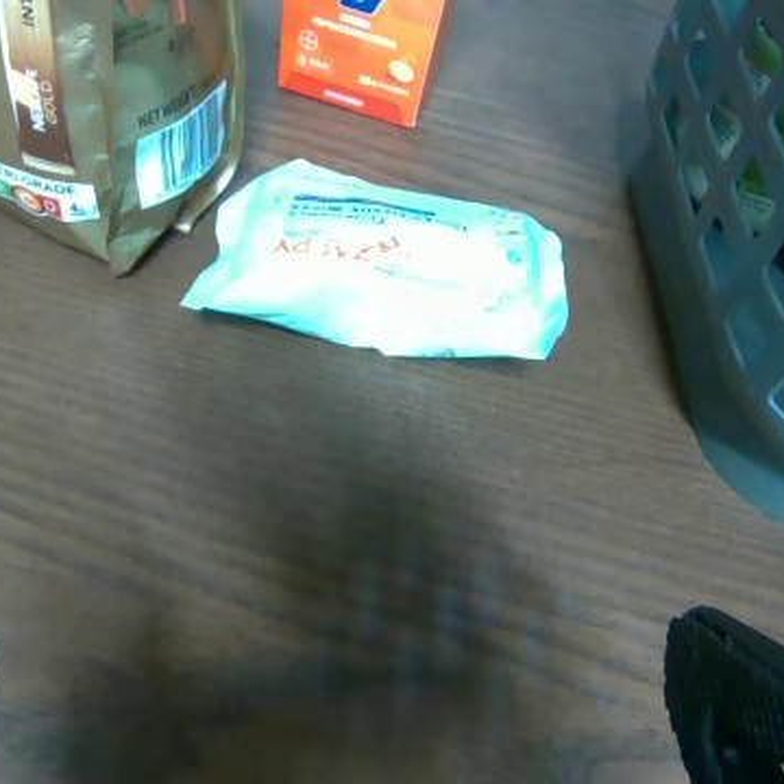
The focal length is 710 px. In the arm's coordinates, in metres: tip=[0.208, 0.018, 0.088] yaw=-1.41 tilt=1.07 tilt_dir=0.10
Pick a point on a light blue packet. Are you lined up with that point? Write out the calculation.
Light blue packet: at (408, 273)
Spot straight below the gripper: (273, 754)
Gap right in the picture ≈ 0.037 m
Gap up in the picture ≈ 0.140 m
Picture right, in the arm's axes = (cos(yaw), sin(yaw)) = (cos(-1.41), sin(-1.41)) = (0.160, -0.987)
Picture up, in the arm's axes = (-sin(yaw), cos(yaw)) = (0.987, 0.160)
Move = gap right · picture right + gap up · picture up = 0.037 · (0.160, -0.987) + 0.140 · (0.987, 0.160) = (0.144, -0.014) m
Goal = tip + move = (0.208, 0.018) + (0.144, -0.014) = (0.352, 0.004) m
Length of the move = √(0.144² + (-0.014)²) = 0.145 m
Lined up (within 0.02 m)? 0.145 ≥ 0.02, so no
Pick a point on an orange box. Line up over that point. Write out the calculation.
Orange box: at (358, 44)
Spot straight below the gripper: (273, 754)
Gap right in the picture ≈ 0.022 m
Gap up in the picture ≈ 0.268 m
Picture right, in the arm's axes = (cos(yaw), sin(yaw)) = (cos(-1.41), sin(-1.41)) = (0.160, -0.987)
Picture up, in the arm's axes = (-sin(yaw), cos(yaw)) = (0.987, 0.160)
Move = gap right · picture right + gap up · picture up = 0.022 · (0.160, -0.987) + 0.268 · (0.987, 0.160) = (0.268, 0.021) m
Goal = tip + move = (0.208, 0.018) + (0.268, 0.021) = (0.476, 0.039) m
Length of the move = √(0.268² + 0.021²) = 0.269 m
Lined up to begin with (within 0.02 m)? 0.269 ≥ 0.02, so no
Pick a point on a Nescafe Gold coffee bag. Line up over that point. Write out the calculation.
Nescafe Gold coffee bag: at (59, 101)
Spot straight below the gripper: (273, 754)
Gap right in the picture ≈ -0.071 m
Gap up in the picture ≈ 0.154 m
Picture right, in the arm's axes = (cos(yaw), sin(yaw)) = (cos(-1.41), sin(-1.41)) = (0.160, -0.987)
Picture up, in the arm's axes = (-sin(yaw), cos(yaw)) = (0.987, 0.160)
Move = gap right · picture right + gap up · picture up = -0.071 · (0.160, -0.987) + 0.154 · (0.987, 0.160) = (0.141, 0.095) m
Goal = tip + move = (0.208, 0.018) + (0.141, 0.095) = (0.349, 0.113) m
Length of the move = √(0.141² + 0.095²) = 0.170 m
Lined up to begin with (within 0.02 m)? 0.170 ≥ 0.02, so no
